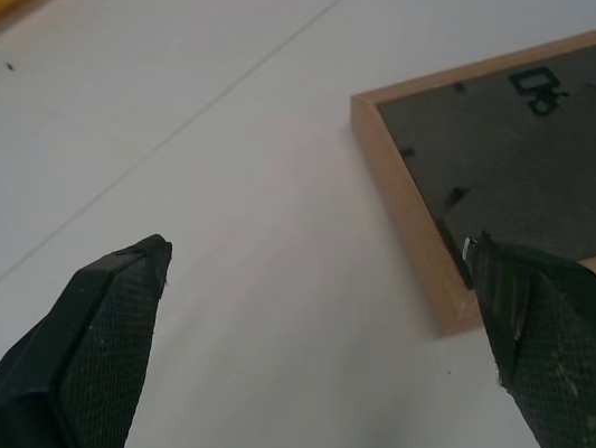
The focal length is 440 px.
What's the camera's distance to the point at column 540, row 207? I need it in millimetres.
161 millimetres

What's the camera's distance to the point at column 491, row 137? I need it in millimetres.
183 millimetres

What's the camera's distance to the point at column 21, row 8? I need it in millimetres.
349 millimetres

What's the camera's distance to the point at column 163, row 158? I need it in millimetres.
245 millimetres

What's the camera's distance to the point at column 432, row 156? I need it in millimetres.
181 millimetres

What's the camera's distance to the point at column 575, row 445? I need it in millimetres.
67 millimetres

